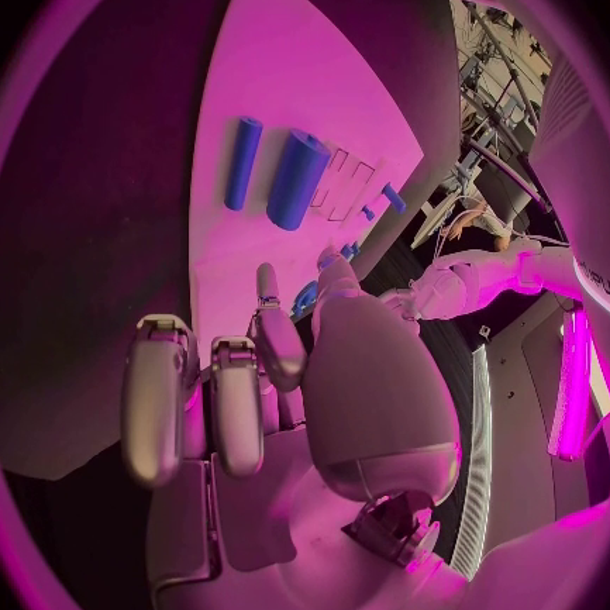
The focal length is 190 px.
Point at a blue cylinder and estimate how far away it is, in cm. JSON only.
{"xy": [305, 159], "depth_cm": 10.9}
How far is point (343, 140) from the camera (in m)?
0.149
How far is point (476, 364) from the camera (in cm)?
208.8
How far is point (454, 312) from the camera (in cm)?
34.0
